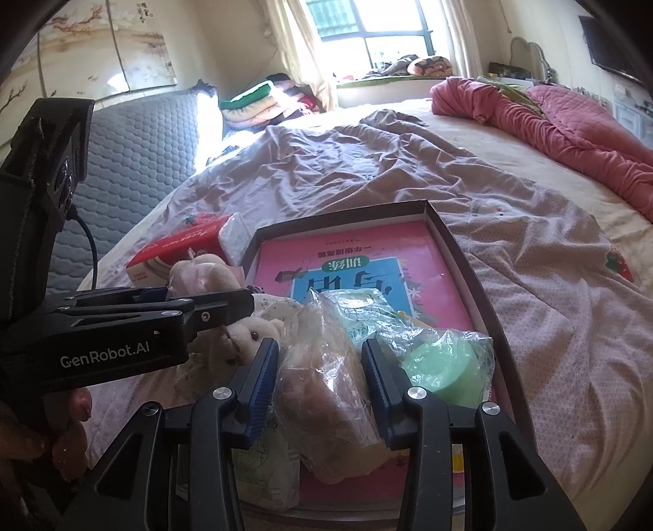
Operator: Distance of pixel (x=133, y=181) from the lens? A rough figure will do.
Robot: 74 cm
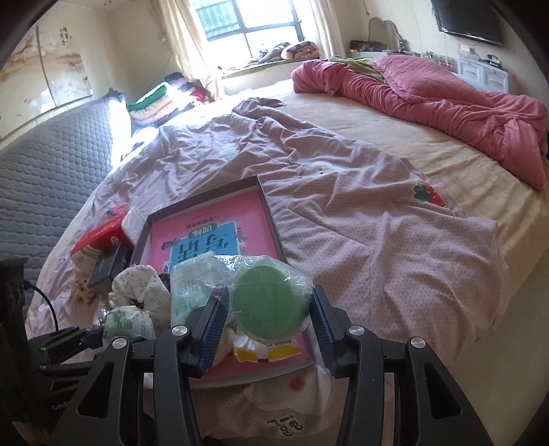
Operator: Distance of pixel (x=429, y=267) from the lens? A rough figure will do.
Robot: 19 cm
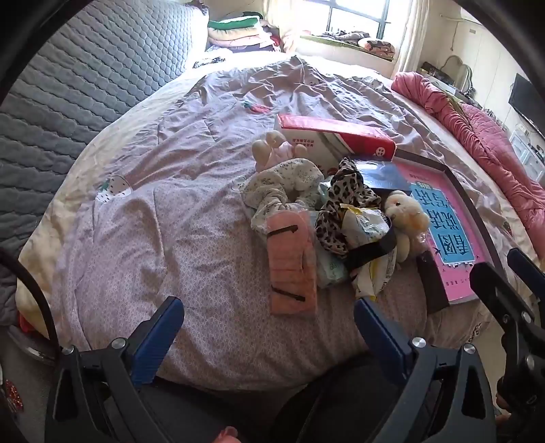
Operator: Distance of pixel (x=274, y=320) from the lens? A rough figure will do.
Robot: 19 cm
